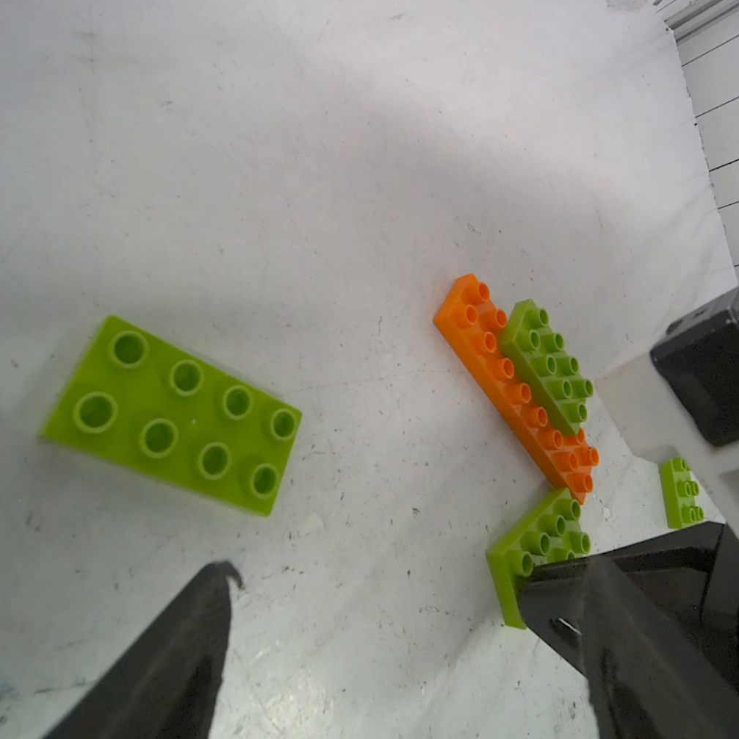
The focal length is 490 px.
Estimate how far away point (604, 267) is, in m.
0.378
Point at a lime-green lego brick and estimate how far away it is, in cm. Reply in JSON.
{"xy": [150, 410], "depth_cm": 13.0}
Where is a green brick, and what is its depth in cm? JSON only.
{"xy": [532, 345], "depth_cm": 23.6}
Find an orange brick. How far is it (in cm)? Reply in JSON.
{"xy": [469, 321], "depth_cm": 22.5}
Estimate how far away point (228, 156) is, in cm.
17.5
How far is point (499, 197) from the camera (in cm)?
29.6
